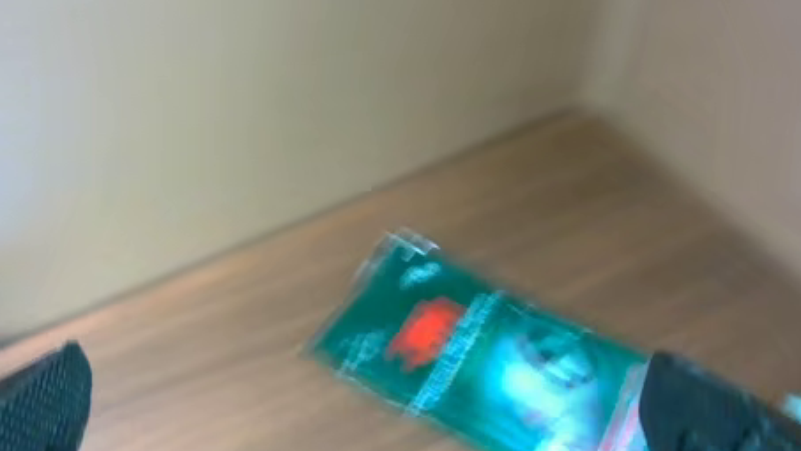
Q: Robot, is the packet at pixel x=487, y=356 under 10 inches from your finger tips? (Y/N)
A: N
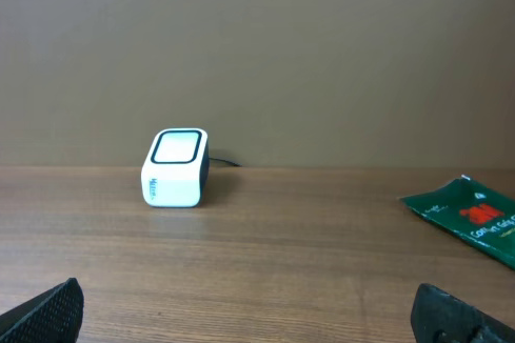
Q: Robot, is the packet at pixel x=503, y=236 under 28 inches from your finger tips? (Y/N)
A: Y
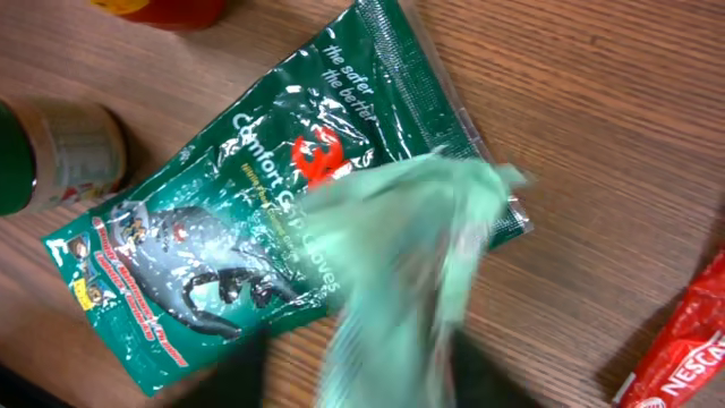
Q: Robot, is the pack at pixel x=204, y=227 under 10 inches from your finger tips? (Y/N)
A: Y
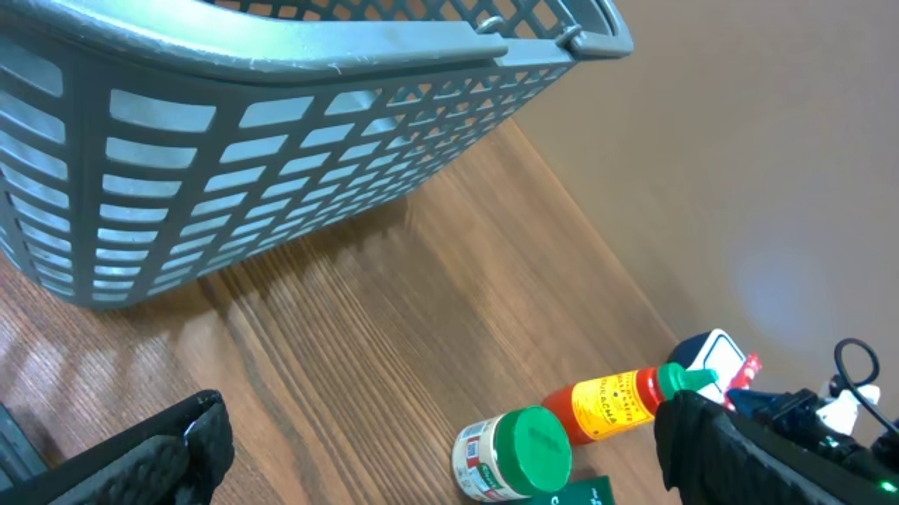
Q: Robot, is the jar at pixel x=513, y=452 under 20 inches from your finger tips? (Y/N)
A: Y
